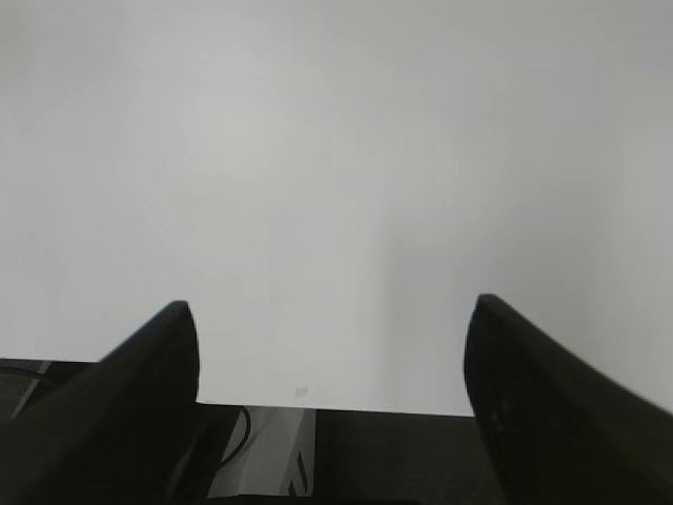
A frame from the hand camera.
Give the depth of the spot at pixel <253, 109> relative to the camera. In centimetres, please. 30.0 cm
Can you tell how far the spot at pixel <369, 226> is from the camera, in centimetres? 30.8 cm
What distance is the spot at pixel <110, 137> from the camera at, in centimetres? 30.6 cm
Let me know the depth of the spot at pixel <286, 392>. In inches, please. 12.8 in
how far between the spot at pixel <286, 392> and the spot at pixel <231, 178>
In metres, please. 0.138 m
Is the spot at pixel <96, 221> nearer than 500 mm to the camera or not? Yes
